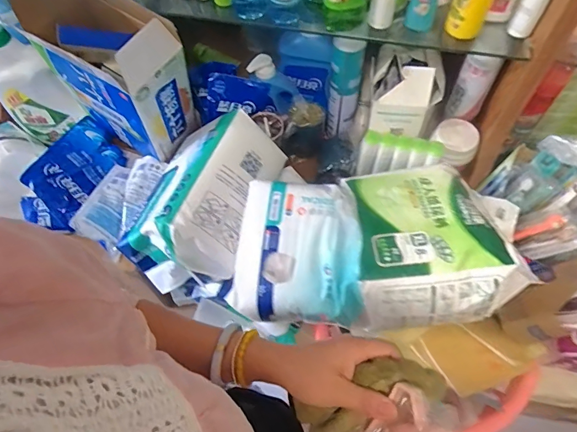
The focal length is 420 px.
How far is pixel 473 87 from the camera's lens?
33.03 inches

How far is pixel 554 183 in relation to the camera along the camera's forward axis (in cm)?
81.6

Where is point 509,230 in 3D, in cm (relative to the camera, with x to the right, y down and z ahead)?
(40.2, 2.6, 76.8)

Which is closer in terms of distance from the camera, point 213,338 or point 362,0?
point 213,338

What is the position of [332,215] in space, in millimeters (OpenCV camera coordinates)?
(73, 0, 707)

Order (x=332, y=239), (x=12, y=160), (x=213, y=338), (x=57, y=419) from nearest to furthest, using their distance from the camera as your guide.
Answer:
(x=57, y=419) < (x=213, y=338) < (x=332, y=239) < (x=12, y=160)

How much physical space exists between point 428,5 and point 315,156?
43.3cm

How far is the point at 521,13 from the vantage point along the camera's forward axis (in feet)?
2.229

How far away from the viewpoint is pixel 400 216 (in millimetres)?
719

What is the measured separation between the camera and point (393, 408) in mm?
362

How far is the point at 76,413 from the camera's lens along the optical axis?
190 millimetres

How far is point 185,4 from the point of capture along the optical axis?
0.803 m

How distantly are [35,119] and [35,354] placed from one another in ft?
3.263

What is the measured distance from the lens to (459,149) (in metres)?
0.886

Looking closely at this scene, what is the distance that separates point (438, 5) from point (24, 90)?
94.1 centimetres

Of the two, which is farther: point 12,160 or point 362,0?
point 12,160

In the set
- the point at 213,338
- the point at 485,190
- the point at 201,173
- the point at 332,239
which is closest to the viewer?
the point at 213,338

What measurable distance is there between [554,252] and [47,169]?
1065 millimetres

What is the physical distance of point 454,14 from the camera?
68.6cm

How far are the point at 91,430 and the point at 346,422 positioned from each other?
26.1 centimetres

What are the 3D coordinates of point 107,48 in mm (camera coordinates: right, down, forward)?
(-337, -313, 785)

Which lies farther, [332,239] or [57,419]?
[332,239]

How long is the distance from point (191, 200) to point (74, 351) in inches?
21.64
